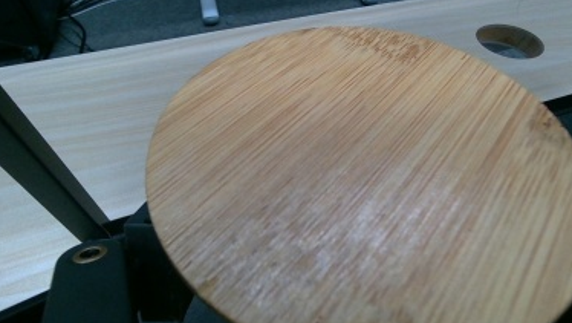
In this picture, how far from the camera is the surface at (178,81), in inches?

9.1 inches

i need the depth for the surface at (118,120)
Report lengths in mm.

209 millimeters

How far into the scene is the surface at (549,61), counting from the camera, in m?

0.239 meters

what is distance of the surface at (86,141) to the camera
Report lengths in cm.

19.9 centimeters

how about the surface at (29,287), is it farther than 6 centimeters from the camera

yes

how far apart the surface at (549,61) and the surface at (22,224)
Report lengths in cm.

34.9 centimeters

